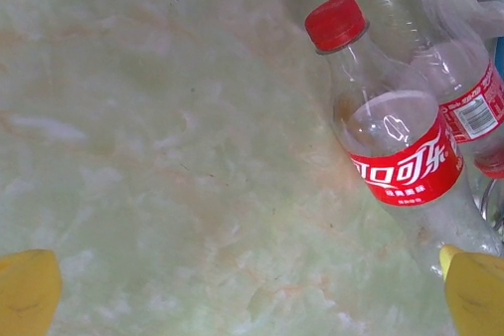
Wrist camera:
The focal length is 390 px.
What would you say the width of the red cap is (inches)?
Answer:
roughly 1.2 inches
How far from the camera would you say the red cap is (inches)?
Answer:
roughly 8.0 inches
